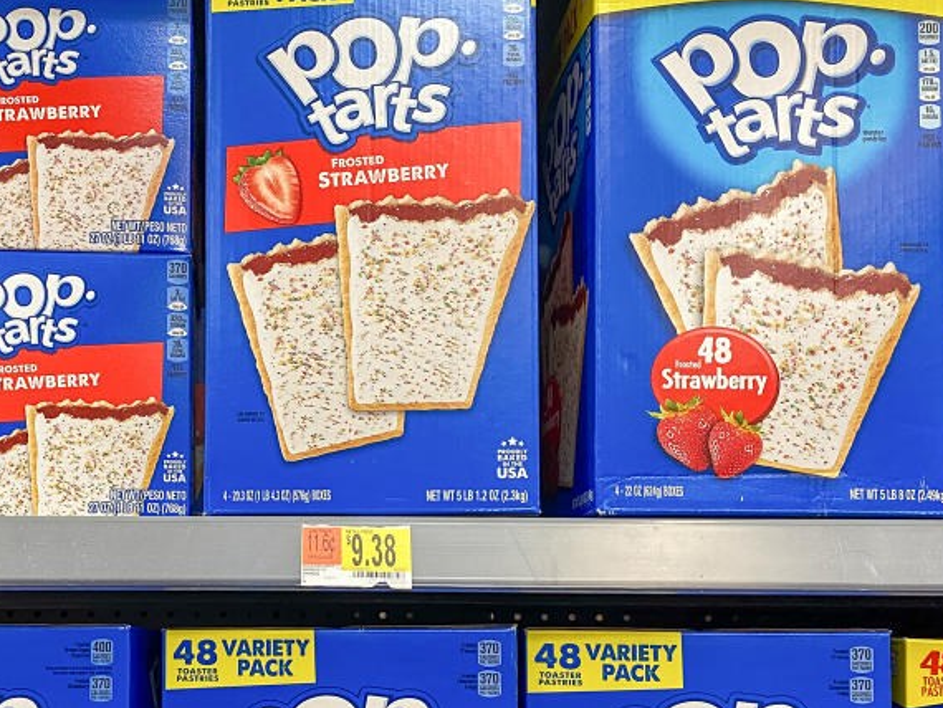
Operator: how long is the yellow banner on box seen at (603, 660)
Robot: About 7.7cm
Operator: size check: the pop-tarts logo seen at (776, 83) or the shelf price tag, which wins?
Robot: The pop-tarts logo
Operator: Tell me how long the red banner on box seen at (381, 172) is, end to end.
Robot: About 14.5cm
